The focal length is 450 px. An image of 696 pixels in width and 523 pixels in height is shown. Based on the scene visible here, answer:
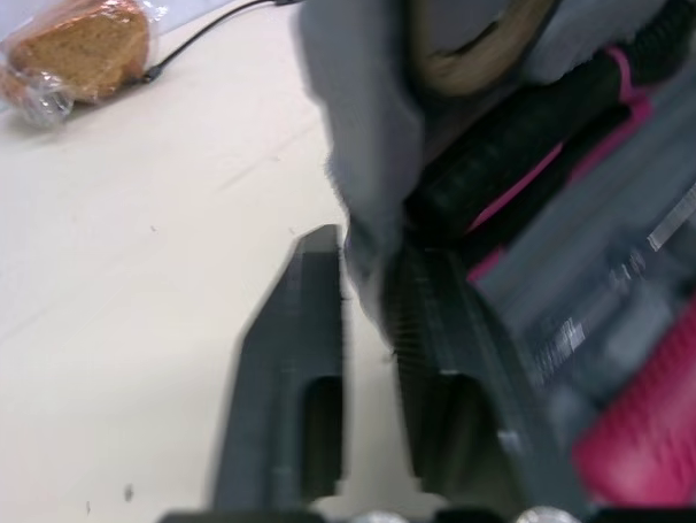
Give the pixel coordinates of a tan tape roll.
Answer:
[477,31]

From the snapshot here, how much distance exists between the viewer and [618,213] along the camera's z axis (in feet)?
0.479

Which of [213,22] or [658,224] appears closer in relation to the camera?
[658,224]

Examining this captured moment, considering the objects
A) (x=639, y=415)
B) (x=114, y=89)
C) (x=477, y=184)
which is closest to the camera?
(x=477, y=184)

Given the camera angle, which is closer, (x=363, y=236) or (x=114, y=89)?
(x=363, y=236)

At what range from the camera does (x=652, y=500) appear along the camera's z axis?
0.093m

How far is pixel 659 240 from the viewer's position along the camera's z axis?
14.3 centimetres

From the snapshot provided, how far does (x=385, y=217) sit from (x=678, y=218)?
0.418 feet

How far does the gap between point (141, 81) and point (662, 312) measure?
496 mm

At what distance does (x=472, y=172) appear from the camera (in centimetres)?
7.3

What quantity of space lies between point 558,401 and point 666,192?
0.290 feet

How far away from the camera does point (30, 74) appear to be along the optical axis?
0.384 metres

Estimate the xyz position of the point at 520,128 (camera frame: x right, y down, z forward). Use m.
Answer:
(0.030, -0.023, 0.077)

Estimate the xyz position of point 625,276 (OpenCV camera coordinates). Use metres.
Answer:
(0.086, 0.005, 0.138)

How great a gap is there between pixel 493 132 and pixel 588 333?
0.079m

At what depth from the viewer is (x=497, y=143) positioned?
0.249 feet

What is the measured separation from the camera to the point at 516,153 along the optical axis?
0.078m

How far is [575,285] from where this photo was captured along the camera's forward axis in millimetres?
134
